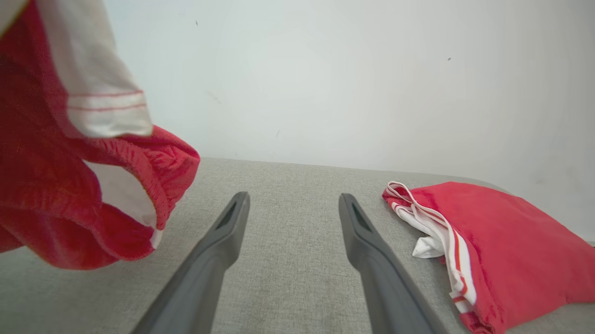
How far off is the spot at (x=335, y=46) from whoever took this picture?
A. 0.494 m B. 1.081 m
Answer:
A
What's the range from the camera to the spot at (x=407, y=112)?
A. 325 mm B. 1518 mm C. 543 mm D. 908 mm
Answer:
C
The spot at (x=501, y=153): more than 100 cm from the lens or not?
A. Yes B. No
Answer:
B
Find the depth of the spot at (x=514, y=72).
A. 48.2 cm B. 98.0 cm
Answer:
A
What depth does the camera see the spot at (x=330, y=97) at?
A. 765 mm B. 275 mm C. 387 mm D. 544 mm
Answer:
D
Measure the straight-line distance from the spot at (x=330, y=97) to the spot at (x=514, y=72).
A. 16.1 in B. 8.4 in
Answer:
A
